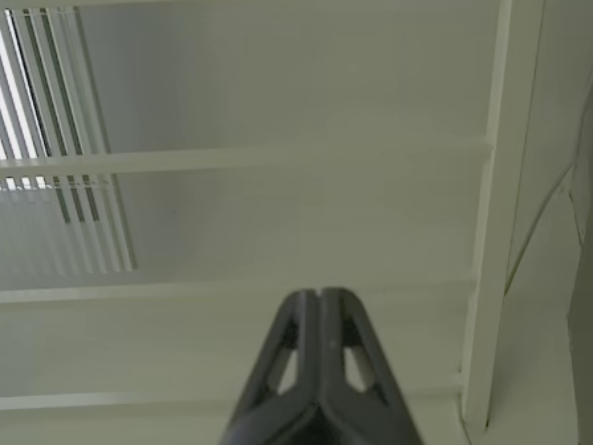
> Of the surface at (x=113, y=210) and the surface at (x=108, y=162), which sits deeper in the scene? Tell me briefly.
Farther: the surface at (x=113, y=210)
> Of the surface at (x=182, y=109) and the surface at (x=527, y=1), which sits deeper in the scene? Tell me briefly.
Farther: the surface at (x=182, y=109)
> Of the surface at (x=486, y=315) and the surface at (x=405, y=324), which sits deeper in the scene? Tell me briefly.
Farther: the surface at (x=405, y=324)
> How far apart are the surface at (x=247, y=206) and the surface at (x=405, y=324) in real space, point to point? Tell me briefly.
Roughly 12.6 inches.
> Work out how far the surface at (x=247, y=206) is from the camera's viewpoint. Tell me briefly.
Estimated at 42.1 inches.
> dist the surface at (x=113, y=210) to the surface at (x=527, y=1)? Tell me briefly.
Approximately 25.5 inches.
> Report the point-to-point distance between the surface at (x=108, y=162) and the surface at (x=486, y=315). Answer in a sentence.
That's roughly 21.3 inches.
